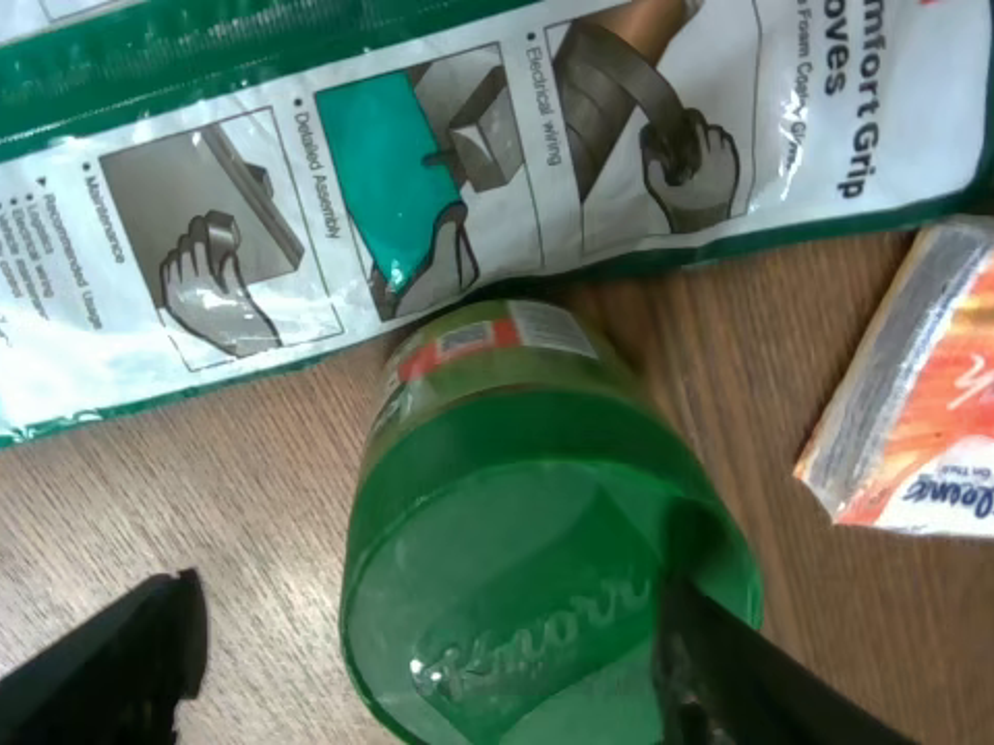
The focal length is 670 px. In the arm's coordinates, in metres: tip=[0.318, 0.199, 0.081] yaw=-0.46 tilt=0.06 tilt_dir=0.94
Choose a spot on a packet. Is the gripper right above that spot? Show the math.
Packet: at (943, 448)
Going straight down, the gripper lands at: (408, 590)
Gap right in the picture ~ 0.124 m
Gap up in the picture ~ -0.004 m
Picture right, in the arm's axes = (cos(yaw), sin(yaw)) = (cos(-0.46), sin(-0.46)) = (0.896, -0.444)
Picture up, in the arm's axes = (-sin(yaw), cos(yaw)) = (0.444, 0.896)
Move = gap right * picture right + gap up * picture up = 0.124 * (0.896, -0.444) + (-0.004) * (0.444, 0.896) = (0.109, -0.059) m
New position = tip + move = (0.318, 0.199) + (0.109, -0.059) = (0.427, 0.140) m
Distance to move = sqrt(0.109**2 + (-0.059)**2) = 0.124 m
Lined up (within 0.02 m)? 0.124 >= 0.02, so no
